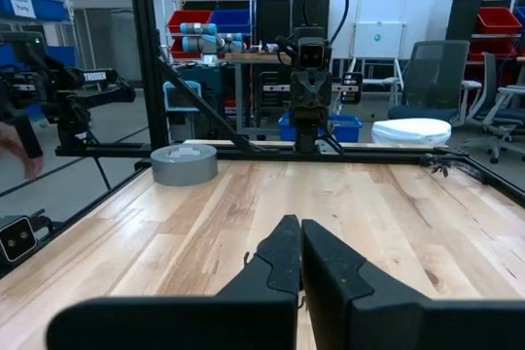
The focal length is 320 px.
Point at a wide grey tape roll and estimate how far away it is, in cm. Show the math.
Pixel: (184, 161)
Endpoints: (152, 167), (216, 163)
Apparent size = sqrt((216 - 152)^2 + (167 - 163)^2) = 64 px
True size: about 12.7 cm
Depth = focal length * true size / apparent size = 320 * 12.7 / 64 = 63.5 cm
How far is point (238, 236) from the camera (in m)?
0.45
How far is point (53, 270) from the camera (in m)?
0.38
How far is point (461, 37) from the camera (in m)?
4.10
